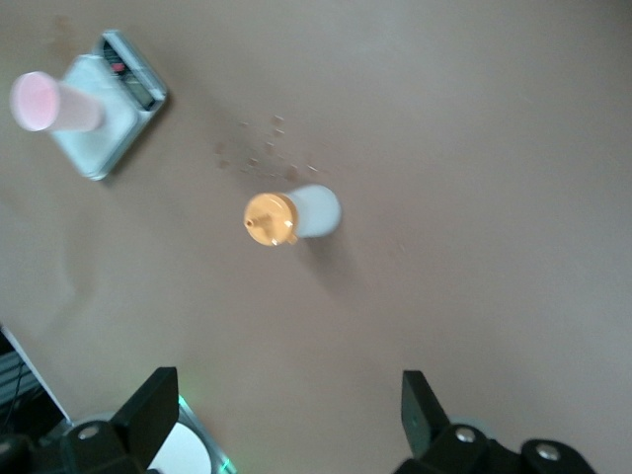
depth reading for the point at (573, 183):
43.9 cm
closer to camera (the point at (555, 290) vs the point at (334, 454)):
the point at (555, 290)
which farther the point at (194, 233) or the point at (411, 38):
the point at (194, 233)
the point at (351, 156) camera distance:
51.5 cm
